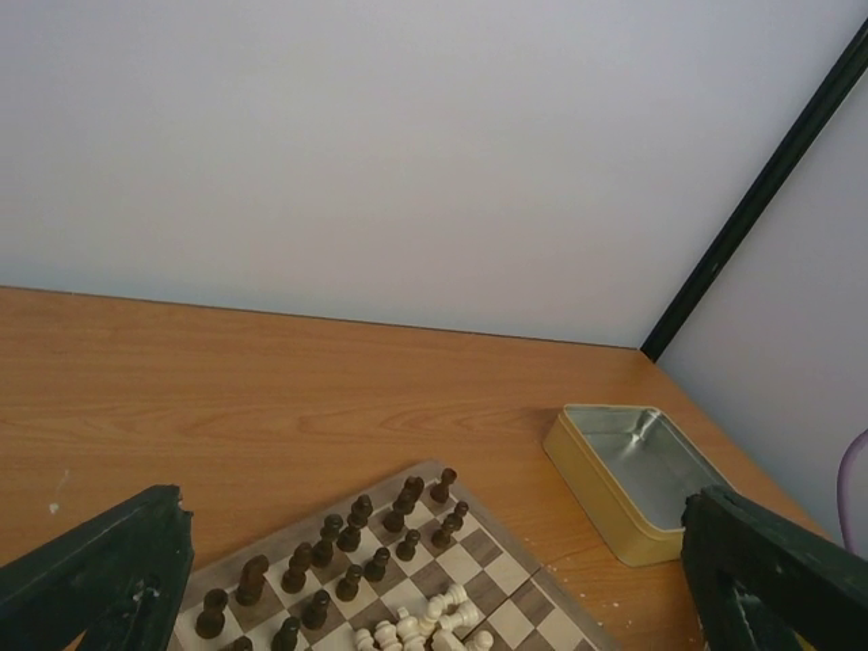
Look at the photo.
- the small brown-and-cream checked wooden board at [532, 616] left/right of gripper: Right
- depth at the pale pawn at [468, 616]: 38.2cm
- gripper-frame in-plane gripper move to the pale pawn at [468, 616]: 2.5cm right; 27.9cm down
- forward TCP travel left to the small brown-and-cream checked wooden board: 21.3cm
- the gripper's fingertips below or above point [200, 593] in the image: Above
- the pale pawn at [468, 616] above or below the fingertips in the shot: Below
